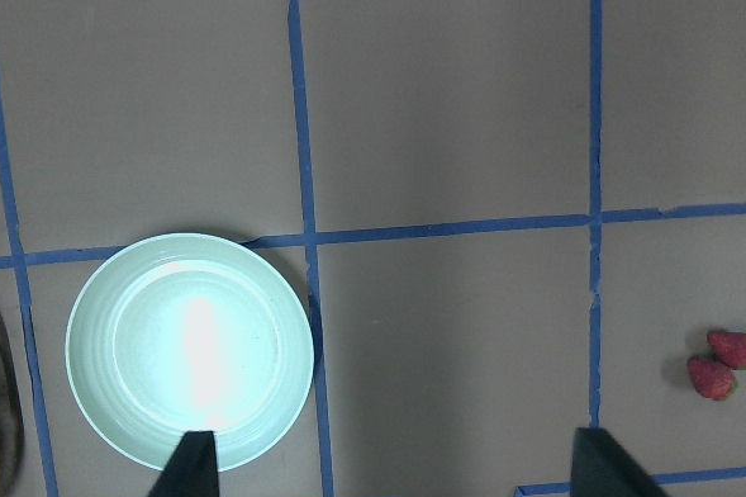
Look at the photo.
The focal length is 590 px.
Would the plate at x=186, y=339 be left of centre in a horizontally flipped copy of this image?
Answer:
no
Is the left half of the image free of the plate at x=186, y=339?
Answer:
no
